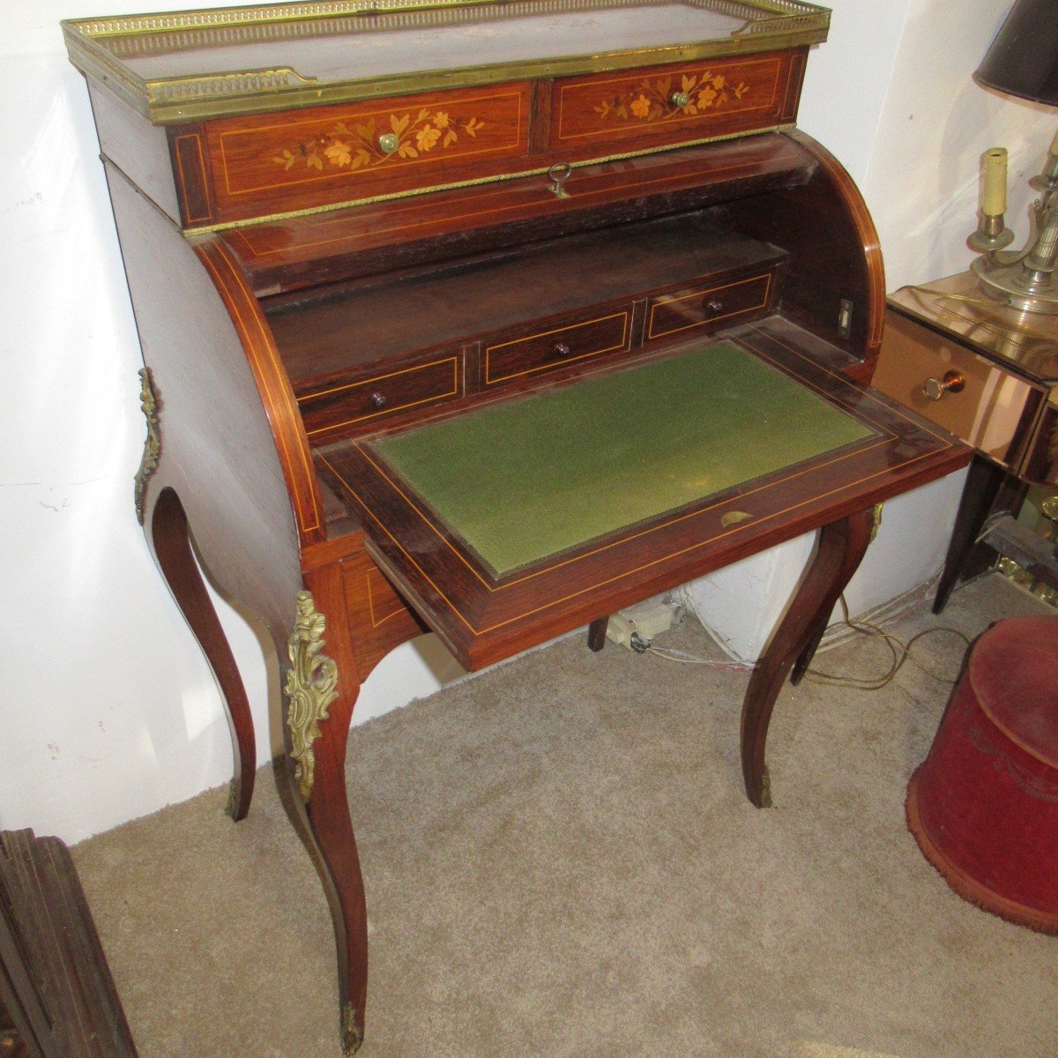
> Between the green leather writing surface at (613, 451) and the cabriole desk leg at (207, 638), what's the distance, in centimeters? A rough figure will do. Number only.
62
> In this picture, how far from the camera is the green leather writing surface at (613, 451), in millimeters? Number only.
1611
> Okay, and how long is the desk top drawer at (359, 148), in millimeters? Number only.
335
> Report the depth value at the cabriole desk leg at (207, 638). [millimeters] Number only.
1913
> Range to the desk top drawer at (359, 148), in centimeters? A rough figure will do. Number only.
144
